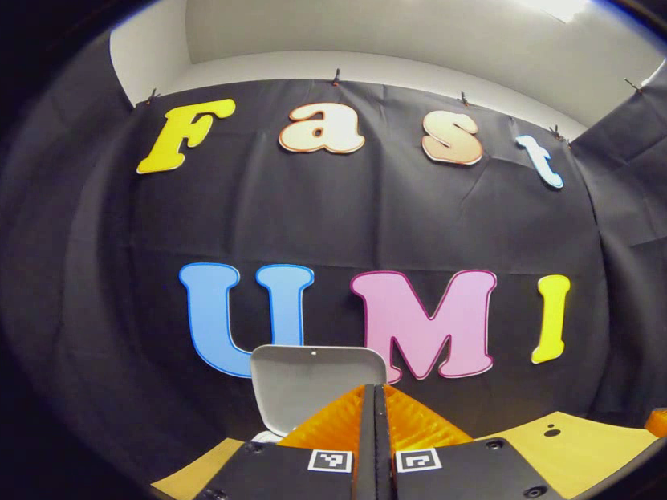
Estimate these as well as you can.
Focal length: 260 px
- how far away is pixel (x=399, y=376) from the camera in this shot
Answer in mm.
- Looks like 512 millimetres.
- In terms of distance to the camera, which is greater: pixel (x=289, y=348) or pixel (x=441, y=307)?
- I think pixel (x=441, y=307).
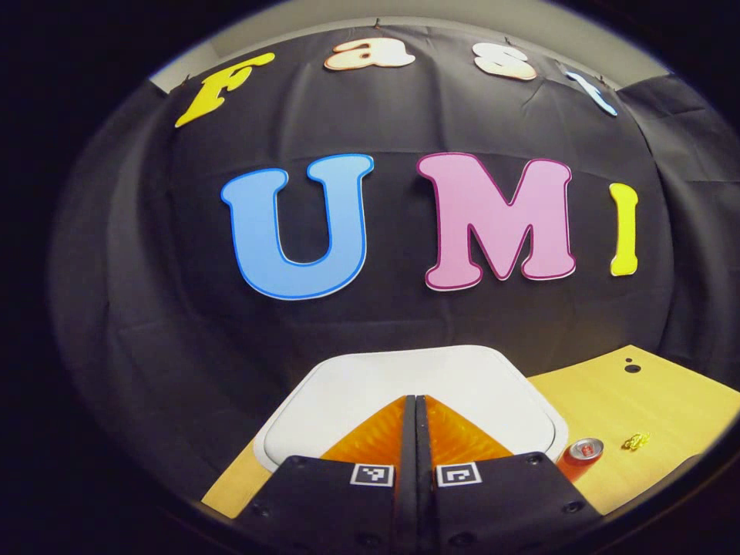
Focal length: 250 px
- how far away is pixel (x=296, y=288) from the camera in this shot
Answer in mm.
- Looks like 501 millimetres.
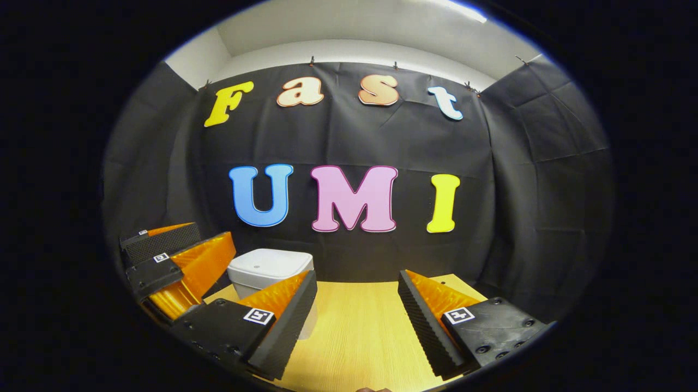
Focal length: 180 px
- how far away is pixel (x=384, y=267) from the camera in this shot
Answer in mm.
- Looks like 749 millimetres.
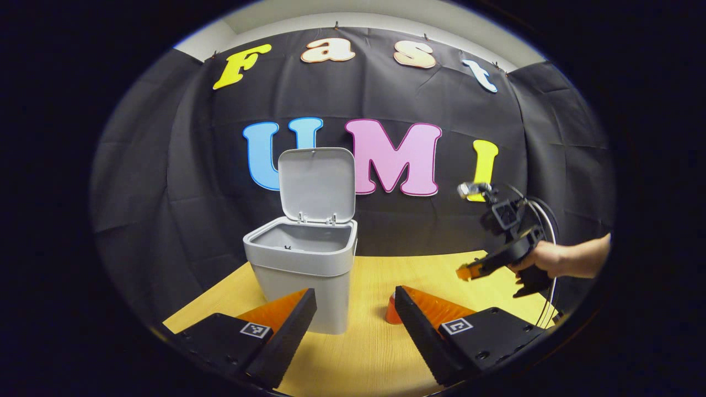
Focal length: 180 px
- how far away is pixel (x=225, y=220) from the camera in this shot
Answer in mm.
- Looks like 710 millimetres.
